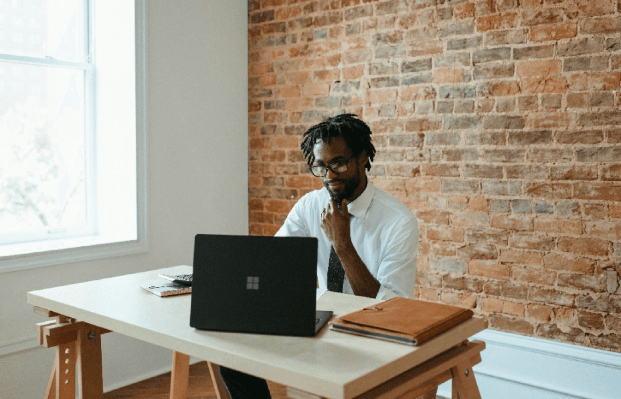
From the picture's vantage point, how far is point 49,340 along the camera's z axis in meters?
2.01

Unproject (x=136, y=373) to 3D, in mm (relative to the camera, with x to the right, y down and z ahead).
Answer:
(-1012, 1014, 3496)

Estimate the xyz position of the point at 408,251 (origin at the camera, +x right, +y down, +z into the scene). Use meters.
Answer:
(0.37, 0.20, 2.26)

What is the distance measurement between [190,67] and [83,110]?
0.69 meters

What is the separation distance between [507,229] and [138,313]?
1905mm

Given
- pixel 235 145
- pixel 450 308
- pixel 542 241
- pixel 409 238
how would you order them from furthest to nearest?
pixel 235 145 > pixel 542 241 > pixel 409 238 > pixel 450 308

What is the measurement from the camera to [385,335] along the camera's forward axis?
1489 mm

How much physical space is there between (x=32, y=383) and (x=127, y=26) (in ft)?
6.51

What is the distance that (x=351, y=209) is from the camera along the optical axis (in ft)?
8.09

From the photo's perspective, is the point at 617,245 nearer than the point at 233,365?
No

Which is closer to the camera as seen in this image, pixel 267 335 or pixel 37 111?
pixel 267 335

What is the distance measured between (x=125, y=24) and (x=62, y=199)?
3.46ft

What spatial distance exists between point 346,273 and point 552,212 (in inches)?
45.3

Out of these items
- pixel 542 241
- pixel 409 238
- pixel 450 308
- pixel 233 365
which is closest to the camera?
pixel 233 365

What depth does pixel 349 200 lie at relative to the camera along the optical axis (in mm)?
2467

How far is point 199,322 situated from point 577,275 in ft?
6.26

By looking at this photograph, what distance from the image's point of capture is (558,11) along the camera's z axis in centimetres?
274

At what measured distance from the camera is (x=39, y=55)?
326 centimetres

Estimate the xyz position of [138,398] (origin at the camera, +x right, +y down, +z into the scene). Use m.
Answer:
(-0.93, 1.08, 3.25)

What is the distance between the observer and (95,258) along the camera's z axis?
10.7 feet

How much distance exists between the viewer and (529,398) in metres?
2.95

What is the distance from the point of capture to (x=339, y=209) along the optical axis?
2.40 m

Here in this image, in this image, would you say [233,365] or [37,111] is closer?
[233,365]
